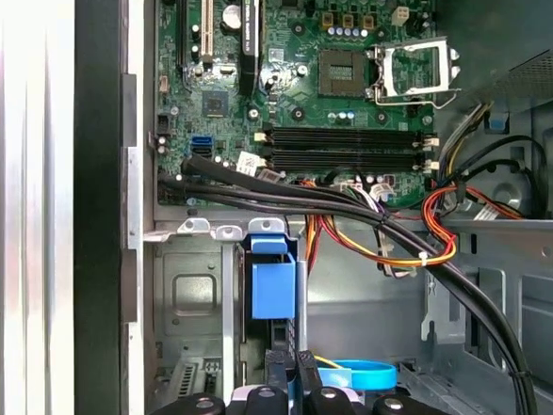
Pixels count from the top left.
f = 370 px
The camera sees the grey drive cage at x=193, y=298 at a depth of 32.2 centimetres.
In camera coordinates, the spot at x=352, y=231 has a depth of 34.9 centimetres.
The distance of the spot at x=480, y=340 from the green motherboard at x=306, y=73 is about 28.8 centimetres.
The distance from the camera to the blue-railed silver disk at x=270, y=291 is 17.6 centimetres.
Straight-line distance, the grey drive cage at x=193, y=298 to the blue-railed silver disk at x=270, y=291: 16.7 centimetres.
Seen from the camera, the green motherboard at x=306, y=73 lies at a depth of 32.9 centimetres.
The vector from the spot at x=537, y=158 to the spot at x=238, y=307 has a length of 33.0 centimetres.
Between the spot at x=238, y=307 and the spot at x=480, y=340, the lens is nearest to the spot at x=238, y=307.
